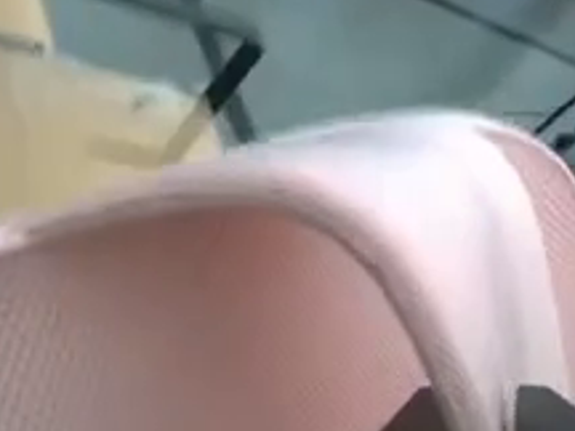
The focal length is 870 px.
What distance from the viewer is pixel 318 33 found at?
8.609 ft

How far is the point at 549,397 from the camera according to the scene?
0.315 feet

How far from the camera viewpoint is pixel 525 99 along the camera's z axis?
3.163 meters

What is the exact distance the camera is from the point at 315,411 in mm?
161
